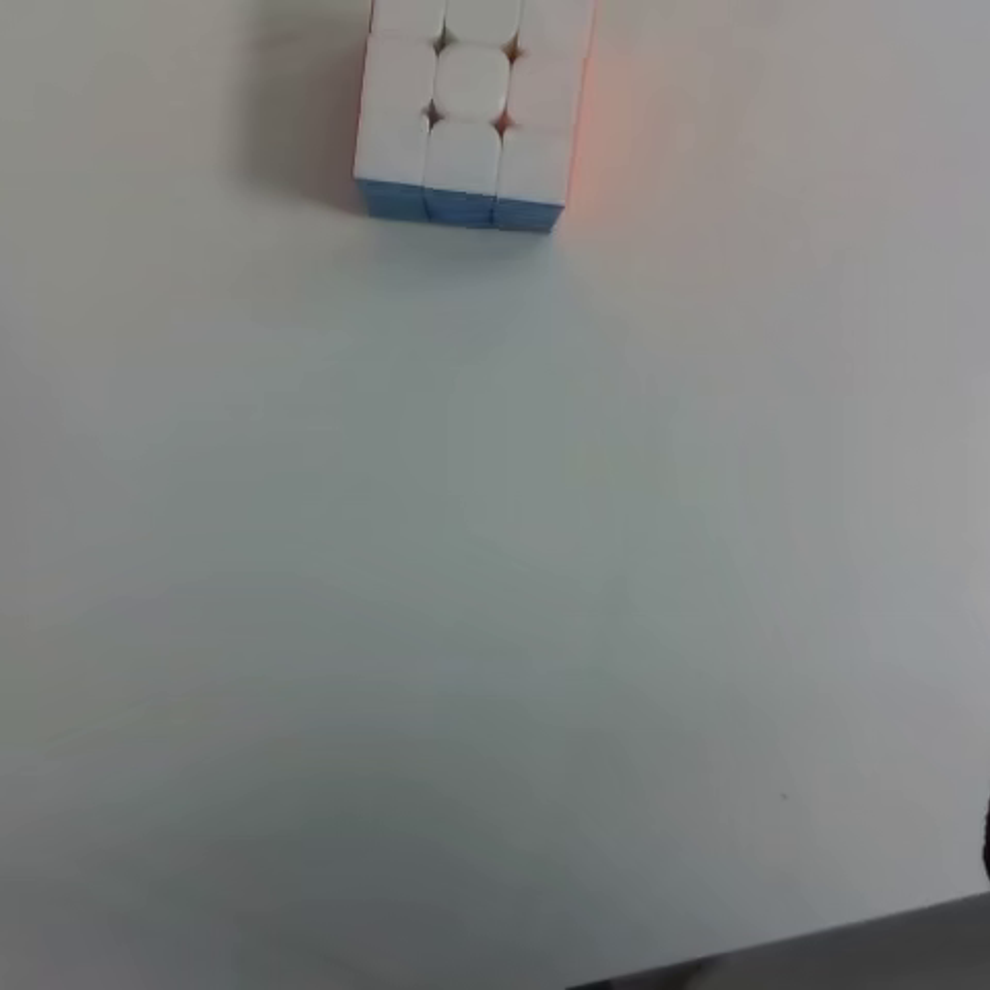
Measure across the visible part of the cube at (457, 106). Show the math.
Real span: about 5.5 cm
Opposite edges: (361, 98), (576, 118)
Span in the image = sqrt((576 - 361)^2 + (118 - 98)^2) = 216 px
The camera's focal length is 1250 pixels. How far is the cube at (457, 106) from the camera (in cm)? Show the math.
Depth = focal length * real span / span in the image = 1250 * 5.5 / 216 = 31.8 cm
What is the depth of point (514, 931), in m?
0.389
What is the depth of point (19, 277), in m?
0.378
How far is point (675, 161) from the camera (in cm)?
37.5
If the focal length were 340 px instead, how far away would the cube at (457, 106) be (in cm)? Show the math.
Depth = focal length * real span / span in the image = 340 * 5.5 / 216 = 8.7 cm
